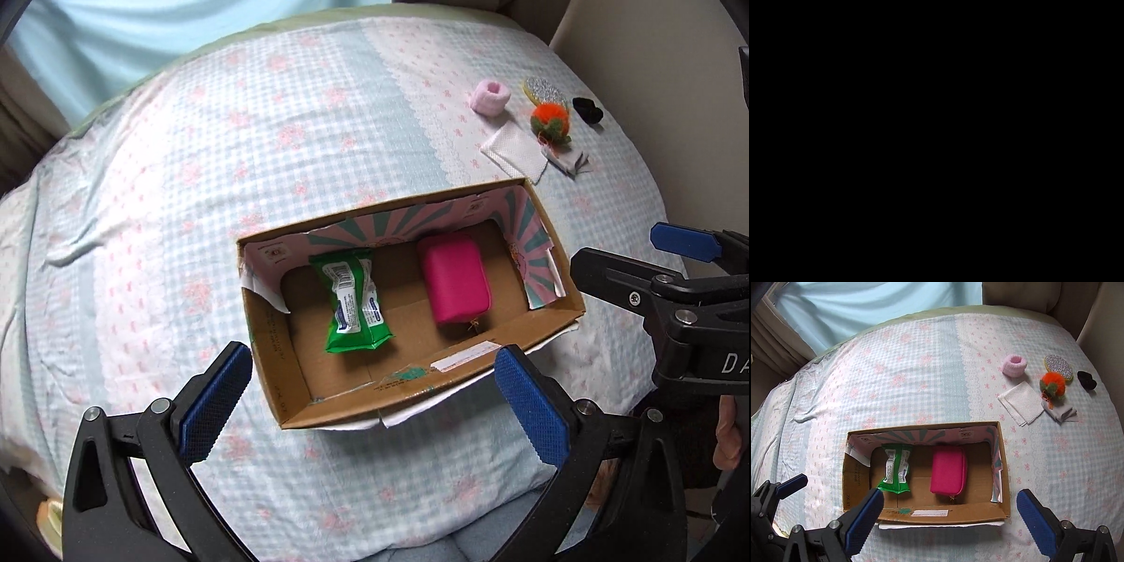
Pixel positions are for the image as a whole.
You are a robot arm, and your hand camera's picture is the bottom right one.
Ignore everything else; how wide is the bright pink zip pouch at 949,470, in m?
around 0.067 meters
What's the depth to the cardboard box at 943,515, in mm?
around 242 millimeters
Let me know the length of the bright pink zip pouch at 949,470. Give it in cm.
around 9.7 centimeters
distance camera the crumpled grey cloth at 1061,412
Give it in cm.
around 31.1 centimeters
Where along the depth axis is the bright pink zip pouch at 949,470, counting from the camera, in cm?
around 29.5 centimeters
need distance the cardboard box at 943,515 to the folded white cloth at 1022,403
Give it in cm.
around 30.5 centimeters
